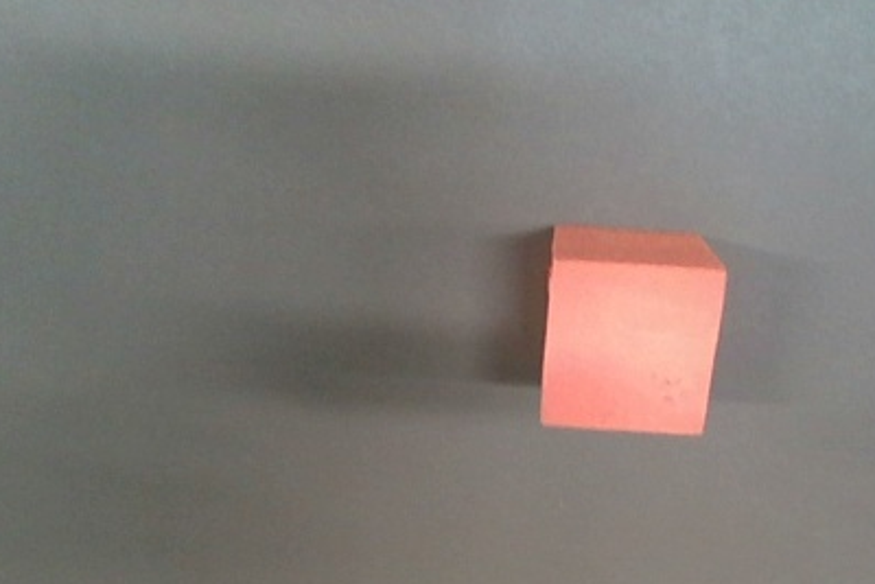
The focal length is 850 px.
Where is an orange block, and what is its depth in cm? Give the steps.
Pixel: (635, 296)
Endpoints: (548, 324), (716, 337)
Span in the image = sqrt((716 - 548)**2 + (337 - 324)**2) = 169 px
Real span ~ 5.8 cm
Depth = focal length * real span / span in the image = 850 * 5.8 / 169 = 29.2 cm
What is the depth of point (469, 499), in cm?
39.0
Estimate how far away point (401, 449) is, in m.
0.380
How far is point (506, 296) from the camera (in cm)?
35.1
